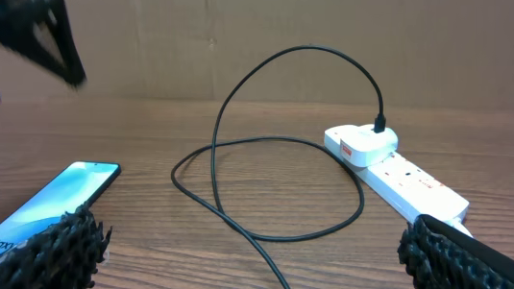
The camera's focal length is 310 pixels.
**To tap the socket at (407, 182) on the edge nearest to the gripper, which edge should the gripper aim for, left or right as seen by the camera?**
Left.

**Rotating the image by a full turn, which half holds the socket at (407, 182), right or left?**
Right.

